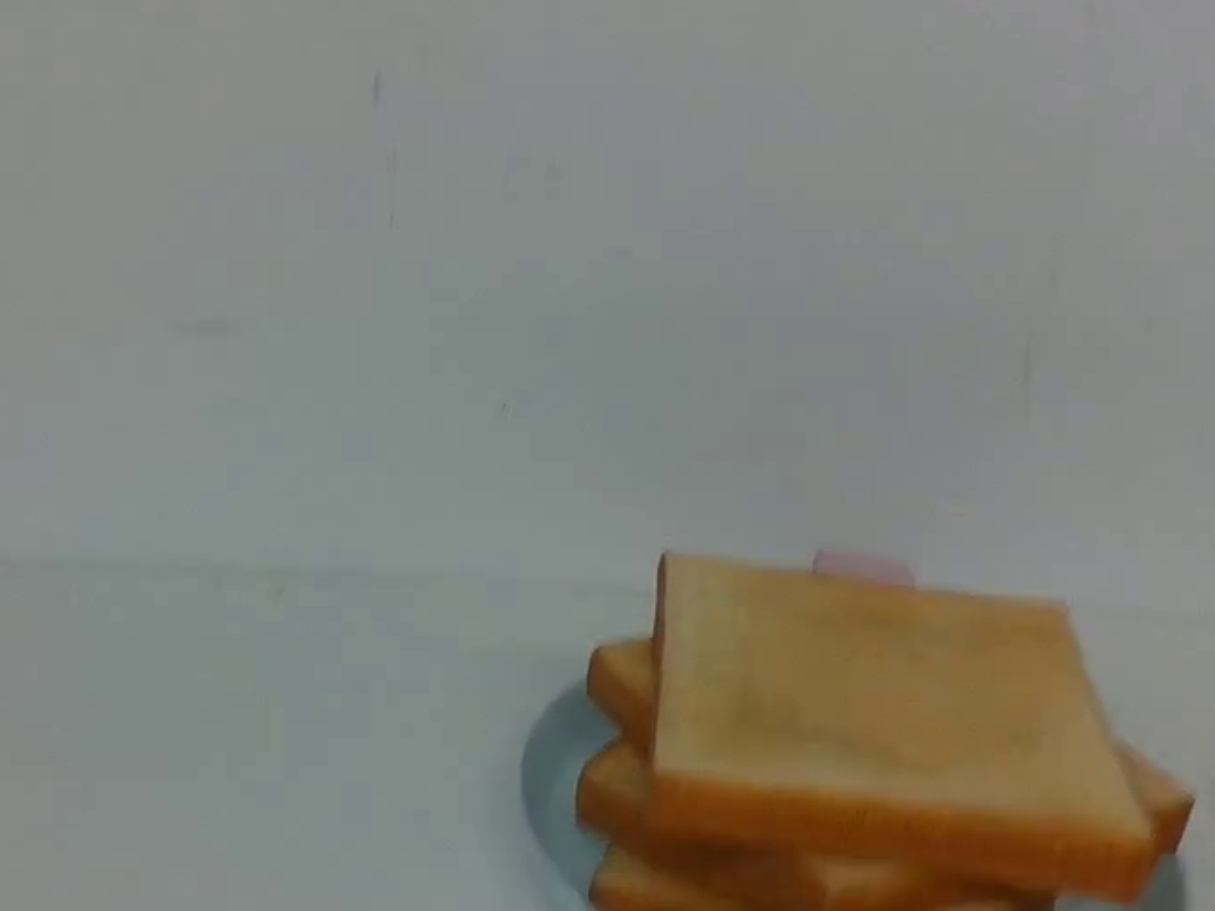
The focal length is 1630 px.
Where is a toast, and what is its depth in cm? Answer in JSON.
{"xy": [873, 714], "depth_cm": 42.0}
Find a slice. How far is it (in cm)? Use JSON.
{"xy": [665, 908], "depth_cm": 42.1}
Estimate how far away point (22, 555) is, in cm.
58.7
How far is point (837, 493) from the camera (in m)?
0.616
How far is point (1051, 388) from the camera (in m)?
0.604
